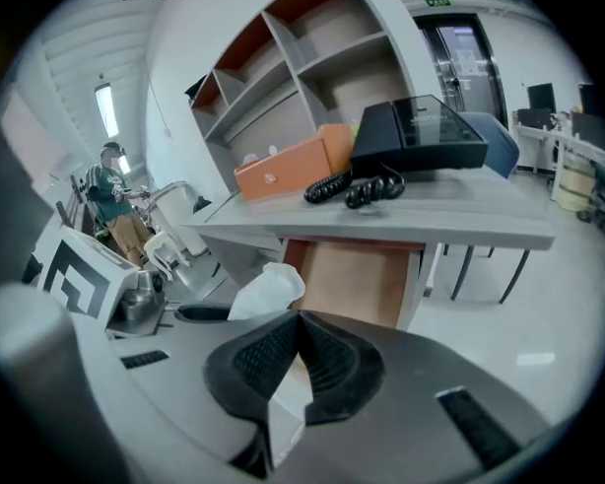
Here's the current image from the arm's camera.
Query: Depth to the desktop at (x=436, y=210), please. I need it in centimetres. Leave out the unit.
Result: 7.6
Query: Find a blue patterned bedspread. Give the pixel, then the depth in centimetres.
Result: No blue patterned bedspread visible.
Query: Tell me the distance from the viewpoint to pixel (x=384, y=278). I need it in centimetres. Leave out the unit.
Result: 19.6
